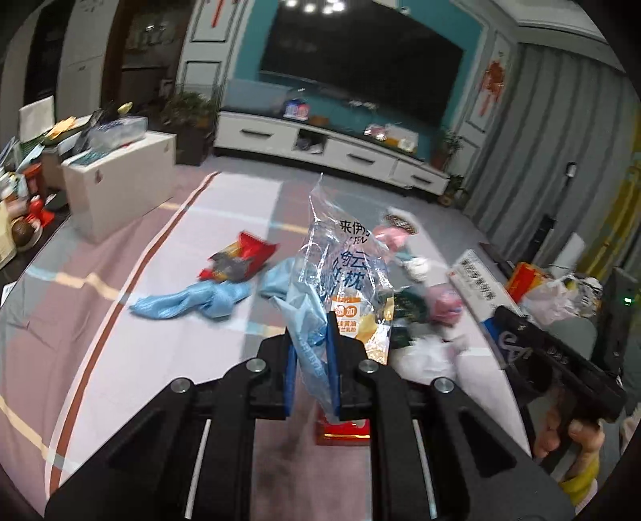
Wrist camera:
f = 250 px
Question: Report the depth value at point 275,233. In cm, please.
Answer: around 38.9 centimeters

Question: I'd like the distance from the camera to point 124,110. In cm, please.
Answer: around 28.0 centimeters

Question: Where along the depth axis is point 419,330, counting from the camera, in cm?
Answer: around 30.6 centimeters

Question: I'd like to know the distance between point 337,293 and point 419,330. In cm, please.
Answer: around 24.4 centimeters

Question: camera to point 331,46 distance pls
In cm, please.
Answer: around 138.3 centimeters

